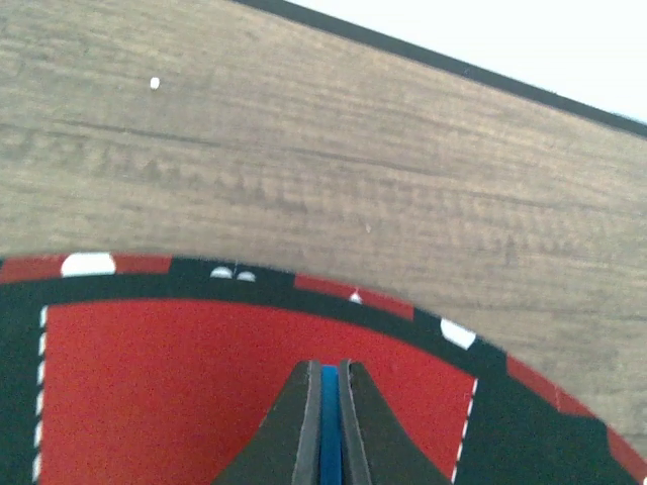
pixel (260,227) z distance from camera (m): 0.14
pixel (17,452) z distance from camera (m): 0.10
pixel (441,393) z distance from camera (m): 0.13
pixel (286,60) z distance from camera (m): 0.18
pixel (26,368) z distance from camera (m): 0.10
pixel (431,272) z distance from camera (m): 0.16
